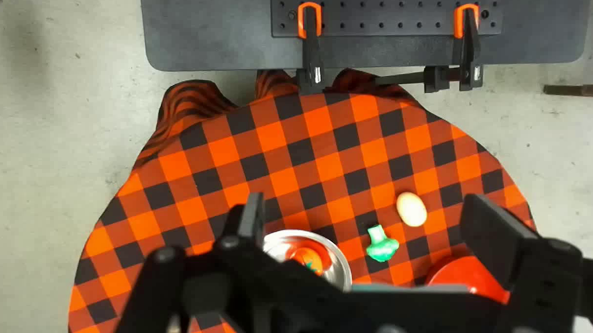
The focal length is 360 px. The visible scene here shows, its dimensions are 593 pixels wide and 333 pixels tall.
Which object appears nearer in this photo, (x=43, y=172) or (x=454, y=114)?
(x=43, y=172)

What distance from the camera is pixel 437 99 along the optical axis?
1399 mm

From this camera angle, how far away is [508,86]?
142.1 cm

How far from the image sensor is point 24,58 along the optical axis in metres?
1.180

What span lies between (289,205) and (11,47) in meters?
1.163

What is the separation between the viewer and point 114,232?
59.8 centimetres

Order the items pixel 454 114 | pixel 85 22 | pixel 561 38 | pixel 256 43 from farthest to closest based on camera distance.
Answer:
pixel 454 114
pixel 85 22
pixel 561 38
pixel 256 43

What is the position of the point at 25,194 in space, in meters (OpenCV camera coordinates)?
(-0.971, 0.099, 1.282)

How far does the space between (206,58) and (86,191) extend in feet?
3.605

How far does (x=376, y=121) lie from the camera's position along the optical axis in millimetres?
610

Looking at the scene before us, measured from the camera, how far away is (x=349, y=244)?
0.656 m

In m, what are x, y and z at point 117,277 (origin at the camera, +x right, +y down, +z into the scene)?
(-0.308, 0.192, 0.618)

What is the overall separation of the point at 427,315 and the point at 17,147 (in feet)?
5.027

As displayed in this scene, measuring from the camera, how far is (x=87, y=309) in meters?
0.624

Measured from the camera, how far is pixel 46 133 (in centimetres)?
124.3

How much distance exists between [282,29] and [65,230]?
1286mm

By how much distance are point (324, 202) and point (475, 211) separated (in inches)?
19.05

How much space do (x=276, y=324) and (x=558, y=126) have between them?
5.802ft

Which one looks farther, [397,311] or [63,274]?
[63,274]

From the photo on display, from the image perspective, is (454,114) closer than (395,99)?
No

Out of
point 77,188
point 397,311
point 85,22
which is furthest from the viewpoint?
point 77,188

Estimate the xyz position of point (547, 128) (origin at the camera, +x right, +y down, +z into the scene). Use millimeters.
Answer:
(1026, -157, 1480)

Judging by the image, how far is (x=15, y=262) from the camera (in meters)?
1.335
